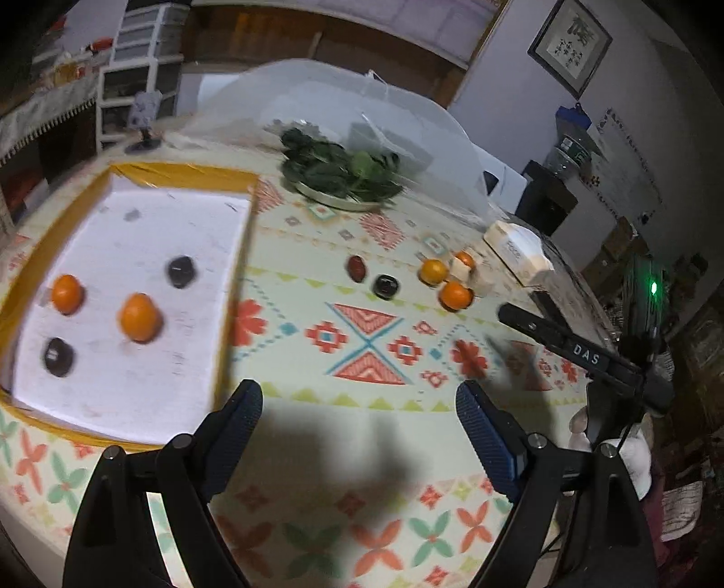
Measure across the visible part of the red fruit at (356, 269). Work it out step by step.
Physical size ≈ 3.2 cm
Edge pixels: (350, 256), (362, 282)
Apparent size = √((362 - 350)² + (282 - 256)²) = 29 px
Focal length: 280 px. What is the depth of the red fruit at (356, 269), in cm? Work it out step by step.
Depth = focal length × physical size / apparent size = 280 × 3.2 / 29 = 30.9 cm
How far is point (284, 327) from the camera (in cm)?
23.7
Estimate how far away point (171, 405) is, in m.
0.15
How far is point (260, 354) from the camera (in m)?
0.21
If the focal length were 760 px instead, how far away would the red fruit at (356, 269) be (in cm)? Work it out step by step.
Depth = focal length × physical size / apparent size = 760 × 3.2 / 29 = 83.9 cm
